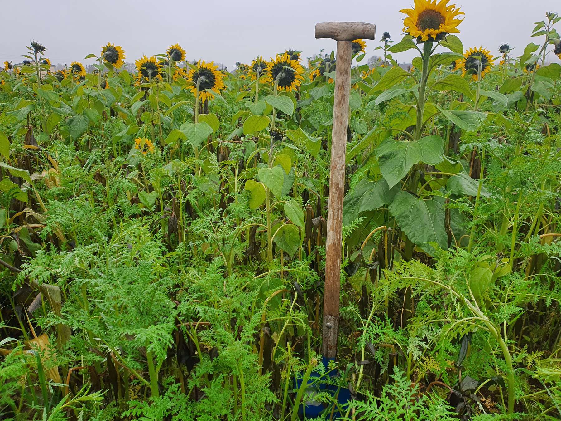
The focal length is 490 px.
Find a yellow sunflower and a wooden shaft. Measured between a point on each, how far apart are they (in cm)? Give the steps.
Yellow sunflower: pixel (206, 80), depth ≈ 181.0 cm
Wooden shaft: pixel (336, 198), depth ≈ 101.8 cm
Gap across the image ≈ 60.0 cm
Depth gap = 181.0 - 101.8 = 79.2 cm
Total distance = √(gap across the image² + depth gap²) = √(60.0² + 79.2²) = 99.4 cm
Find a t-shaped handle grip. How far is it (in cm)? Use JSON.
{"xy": [345, 31], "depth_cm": 95.8}
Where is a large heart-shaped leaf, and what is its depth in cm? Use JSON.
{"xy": [407, 155], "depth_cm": 120.0}
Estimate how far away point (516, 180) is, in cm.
102.7
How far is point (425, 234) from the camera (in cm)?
119.1
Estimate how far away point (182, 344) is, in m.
0.954
